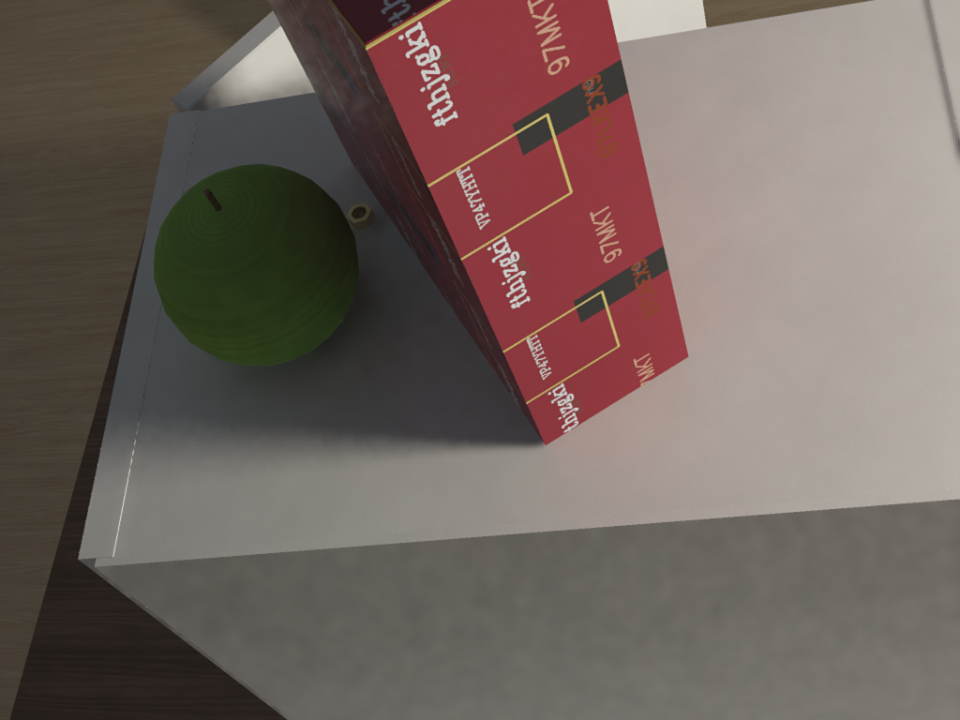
Nearer to camera: the surface at (94,429), or the surface at (243,652)?

the surface at (243,652)

Which is closer to the camera if you compare the surface at (53,487) and the nut seen at (359,211)?

the nut seen at (359,211)

distance from camera to the surface at (58,108) (centimetres)?

~278.2 centimeters

Distance of the surface at (128,347) from camera < 130 centimeters? (Y/N)

Y

